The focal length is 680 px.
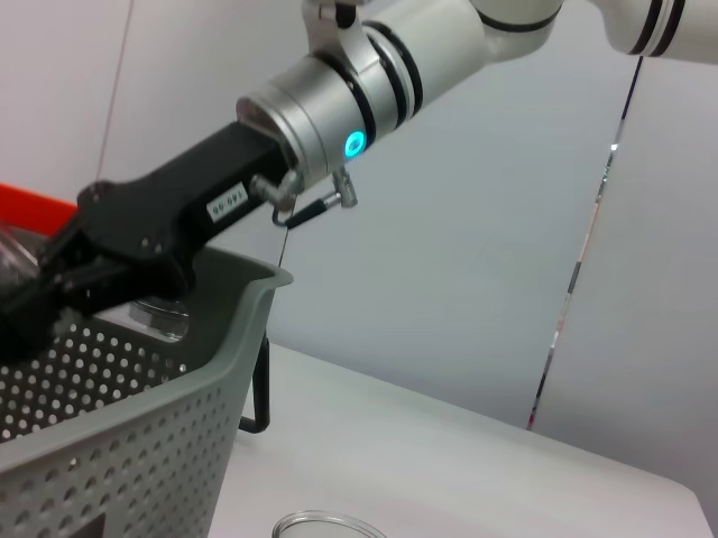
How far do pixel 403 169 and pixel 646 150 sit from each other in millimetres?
301

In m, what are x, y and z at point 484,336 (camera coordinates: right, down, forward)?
(0.176, 0.084, 0.909)

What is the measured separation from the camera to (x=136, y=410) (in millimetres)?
233

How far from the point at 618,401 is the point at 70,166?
694 mm

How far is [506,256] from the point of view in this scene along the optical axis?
89.5cm

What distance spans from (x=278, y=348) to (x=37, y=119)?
19.26 inches

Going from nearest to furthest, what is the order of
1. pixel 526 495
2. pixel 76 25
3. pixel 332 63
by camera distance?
pixel 332 63, pixel 76 25, pixel 526 495

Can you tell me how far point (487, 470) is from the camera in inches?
26.90

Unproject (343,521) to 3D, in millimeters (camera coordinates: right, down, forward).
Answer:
(-6, 184, 511)

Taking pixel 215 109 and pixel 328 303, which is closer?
pixel 215 109

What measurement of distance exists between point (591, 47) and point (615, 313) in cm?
33.3

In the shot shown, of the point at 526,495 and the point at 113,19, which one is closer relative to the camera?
the point at 113,19

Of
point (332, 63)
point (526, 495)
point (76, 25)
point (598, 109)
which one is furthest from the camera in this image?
point (598, 109)

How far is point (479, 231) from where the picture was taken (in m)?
0.90

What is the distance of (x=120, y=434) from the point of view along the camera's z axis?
0.24 m

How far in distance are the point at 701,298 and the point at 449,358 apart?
0.32m

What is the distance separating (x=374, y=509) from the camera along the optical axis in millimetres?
541

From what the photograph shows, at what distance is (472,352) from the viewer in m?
0.91

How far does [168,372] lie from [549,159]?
624 mm

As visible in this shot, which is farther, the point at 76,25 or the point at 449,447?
the point at 449,447

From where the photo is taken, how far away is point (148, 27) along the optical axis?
0.60 metres

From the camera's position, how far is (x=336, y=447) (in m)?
0.64

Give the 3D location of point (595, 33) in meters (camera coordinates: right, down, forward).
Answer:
(0.301, -0.298, 0.854)
